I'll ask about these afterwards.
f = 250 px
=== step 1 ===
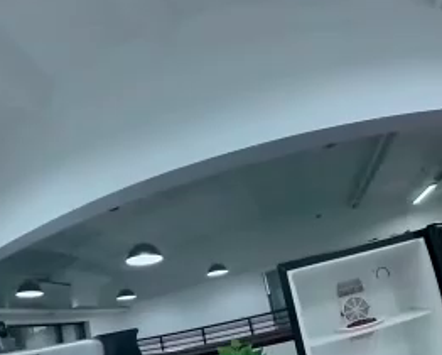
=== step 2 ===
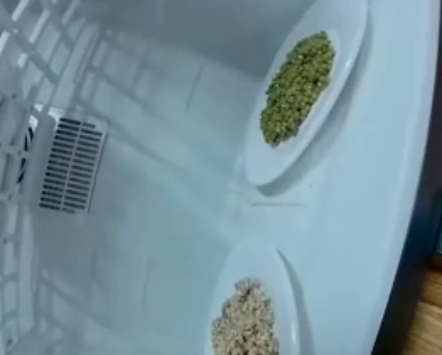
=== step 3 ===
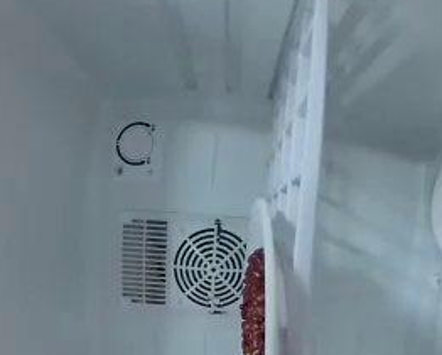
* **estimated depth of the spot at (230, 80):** 0.8 ft.
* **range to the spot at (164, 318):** 0.8 ft.
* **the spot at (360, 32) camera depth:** 0.5 ft.
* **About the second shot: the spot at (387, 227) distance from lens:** 0.3 ft.
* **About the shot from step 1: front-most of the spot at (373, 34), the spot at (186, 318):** The spot at (373, 34).
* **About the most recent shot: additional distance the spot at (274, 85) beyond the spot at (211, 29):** 0.2 ft.
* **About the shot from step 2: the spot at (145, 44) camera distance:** 0.9 ft.
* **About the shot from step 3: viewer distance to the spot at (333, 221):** 0.8 ft.
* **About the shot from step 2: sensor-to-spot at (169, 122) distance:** 0.9 ft.
